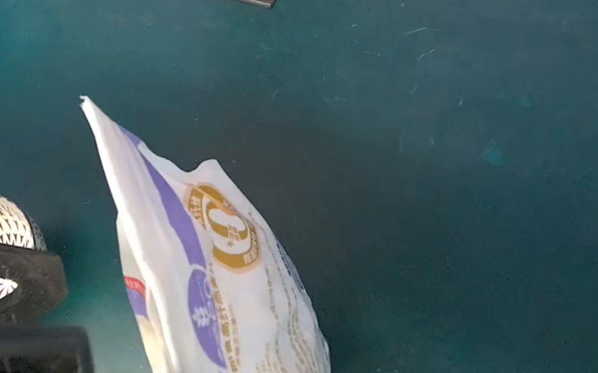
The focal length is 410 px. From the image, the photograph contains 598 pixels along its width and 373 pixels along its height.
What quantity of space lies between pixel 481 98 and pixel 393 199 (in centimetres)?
9.9

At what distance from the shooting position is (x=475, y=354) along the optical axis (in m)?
0.293

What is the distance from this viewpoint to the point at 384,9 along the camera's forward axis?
38.1cm

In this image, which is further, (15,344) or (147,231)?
(147,231)

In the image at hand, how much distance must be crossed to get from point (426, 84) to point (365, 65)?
4.8 cm

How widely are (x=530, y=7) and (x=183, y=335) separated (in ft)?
1.247

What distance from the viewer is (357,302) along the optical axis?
30.2cm

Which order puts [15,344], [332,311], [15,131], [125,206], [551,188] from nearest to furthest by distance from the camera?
[15,344] < [125,206] < [332,311] < [551,188] < [15,131]

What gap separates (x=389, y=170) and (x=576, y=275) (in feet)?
0.409

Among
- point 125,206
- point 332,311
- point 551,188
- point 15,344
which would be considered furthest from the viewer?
point 551,188

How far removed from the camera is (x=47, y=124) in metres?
0.353

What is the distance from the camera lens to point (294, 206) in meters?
0.324

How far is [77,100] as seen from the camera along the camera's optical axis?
1.183 ft

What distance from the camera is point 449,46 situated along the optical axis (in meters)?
0.366

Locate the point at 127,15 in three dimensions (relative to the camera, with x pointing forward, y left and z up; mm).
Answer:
(393, 175, 165)

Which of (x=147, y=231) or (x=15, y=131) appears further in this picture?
(x=15, y=131)

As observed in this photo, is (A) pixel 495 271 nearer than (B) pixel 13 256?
No

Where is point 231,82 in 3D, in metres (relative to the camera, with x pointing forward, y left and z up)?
(0.362, 0.062, 0.086)

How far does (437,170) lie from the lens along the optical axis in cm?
33.3

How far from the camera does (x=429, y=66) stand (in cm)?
36.1

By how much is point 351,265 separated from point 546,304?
0.379 feet

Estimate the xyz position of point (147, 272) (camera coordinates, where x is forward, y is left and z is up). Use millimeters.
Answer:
(97, 38, -20)

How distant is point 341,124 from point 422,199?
0.079 meters
